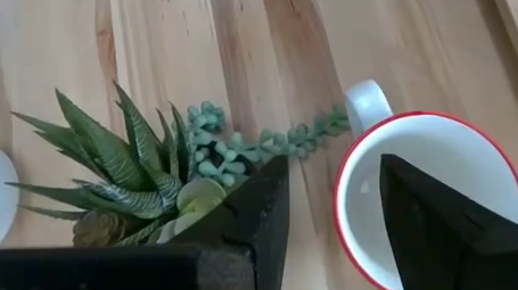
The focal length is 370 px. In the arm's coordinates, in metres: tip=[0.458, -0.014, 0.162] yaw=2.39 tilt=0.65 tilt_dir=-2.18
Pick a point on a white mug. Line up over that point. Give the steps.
White mug: pixel (430, 139)
Where the gripper would land: (340, 185)
Offset right in the image ≈ 0.045 m
Offset up in the image ≈ 0.023 m
Image right, in the arm's axes = (cos(yaw), sin(yaw)) = (cos(2.39), sin(2.39)) = (-0.731, 0.683)
Image up, in the arm's axes = (-sin(yaw), cos(yaw)) = (-0.683, -0.731)
Move = offset right · image right + offset up · image up = 0.045 · (-0.731, 0.683) + 0.023 · (-0.683, -0.731) = (-0.049, 0.014) m
Goal = tip + move = (0.458, -0.014) + (-0.049, 0.014) = (0.409, 0.000) m
Length of the move = √((-0.049)² + 0.014²) = 0.051 m
Already lined up (within 0.02 m)? 0.051 ≥ 0.02, so no
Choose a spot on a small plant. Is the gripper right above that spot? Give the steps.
Small plant: pixel (171, 176)
Where the gripper would land: (340, 185)
Offset right in the image ≈ -0.089 m
Offset up in the image ≈ 0.006 m
Image right, in the arm's axes = (cos(yaw), sin(yaw)) = (cos(2.39), sin(2.39)) = (-0.731, 0.683)
Image up, in the arm's axes = (-sin(yaw), cos(yaw)) = (-0.683, -0.731)
Move = offset right · image right + offset up · image up = -0.089 · (-0.731, 0.683) + 0.006 · (-0.683, -0.731) = (0.061, -0.065) m
Goal = tip + move = (0.458, -0.014) + (0.061, -0.065) = (0.519, -0.079) m
Length of the move = √(0.061² + (-0.065)²) = 0.089 m
Lined up (within 0.02 m)? 0.089 ≥ 0.02, so no
